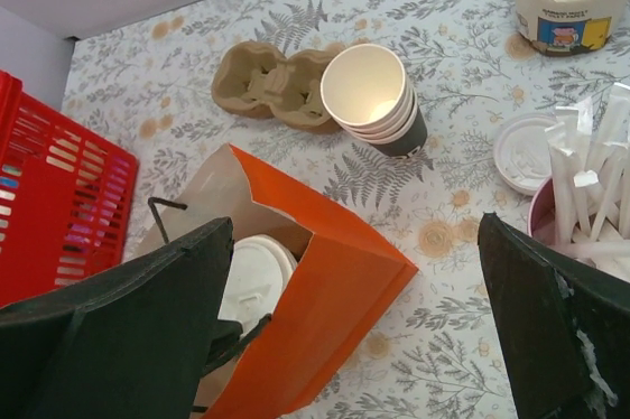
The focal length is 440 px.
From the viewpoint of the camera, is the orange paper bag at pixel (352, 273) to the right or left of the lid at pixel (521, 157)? left
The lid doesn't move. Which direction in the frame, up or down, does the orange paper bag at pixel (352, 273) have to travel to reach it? up
